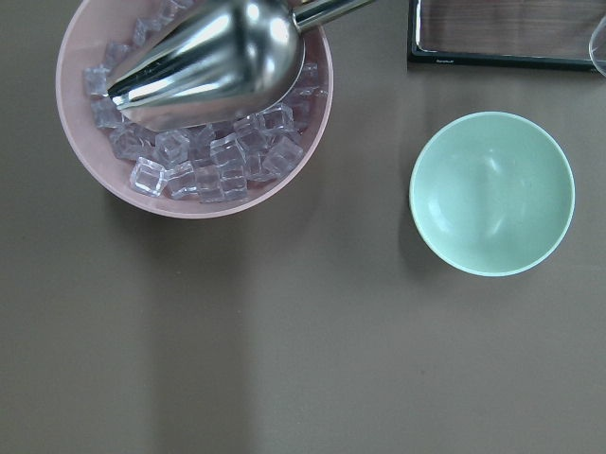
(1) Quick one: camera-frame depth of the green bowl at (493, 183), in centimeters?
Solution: 39.7 cm
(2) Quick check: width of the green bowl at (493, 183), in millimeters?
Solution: 132 mm
